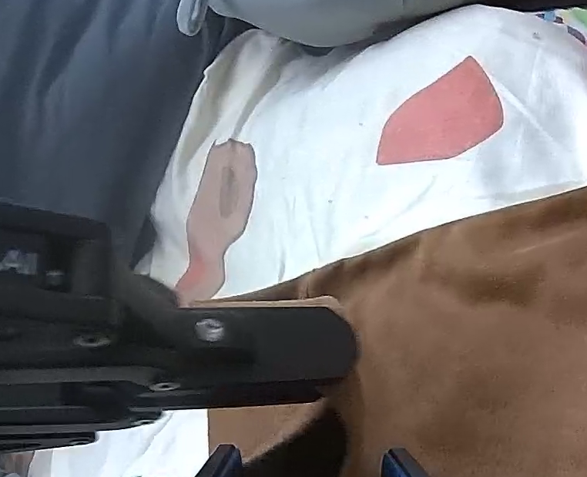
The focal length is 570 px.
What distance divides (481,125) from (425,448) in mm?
165

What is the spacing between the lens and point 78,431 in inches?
5.29

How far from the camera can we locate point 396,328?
0.24 metres

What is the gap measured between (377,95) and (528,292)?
15.8cm

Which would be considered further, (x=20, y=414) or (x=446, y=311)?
(x=446, y=311)

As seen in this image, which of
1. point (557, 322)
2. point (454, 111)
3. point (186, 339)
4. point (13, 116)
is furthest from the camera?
point (13, 116)

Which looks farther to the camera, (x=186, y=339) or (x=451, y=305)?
(x=451, y=305)

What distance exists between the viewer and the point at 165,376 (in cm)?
10.1

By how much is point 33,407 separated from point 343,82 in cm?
27.7

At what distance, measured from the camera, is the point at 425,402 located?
0.700ft

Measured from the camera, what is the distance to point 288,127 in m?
0.37

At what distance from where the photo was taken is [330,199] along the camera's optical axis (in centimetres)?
32.1

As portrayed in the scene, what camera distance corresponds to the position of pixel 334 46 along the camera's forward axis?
388 millimetres

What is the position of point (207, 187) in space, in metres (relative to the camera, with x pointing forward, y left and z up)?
(0.414, 0.062, 0.038)

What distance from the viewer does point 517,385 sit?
0.20 meters

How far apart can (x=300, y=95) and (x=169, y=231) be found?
0.15 meters

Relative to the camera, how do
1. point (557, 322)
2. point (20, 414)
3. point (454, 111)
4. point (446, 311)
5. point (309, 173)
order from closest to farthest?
point (20, 414) < point (557, 322) < point (446, 311) < point (454, 111) < point (309, 173)

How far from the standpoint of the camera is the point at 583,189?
22.4cm

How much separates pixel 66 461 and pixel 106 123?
0.26 meters

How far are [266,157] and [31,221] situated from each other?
305 millimetres

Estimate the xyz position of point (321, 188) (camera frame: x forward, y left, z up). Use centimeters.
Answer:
(32.8, -1.6, 2.9)

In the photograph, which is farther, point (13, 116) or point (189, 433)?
point (13, 116)

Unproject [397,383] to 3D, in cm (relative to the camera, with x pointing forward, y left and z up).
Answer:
(22.7, -4.2, -5.9)
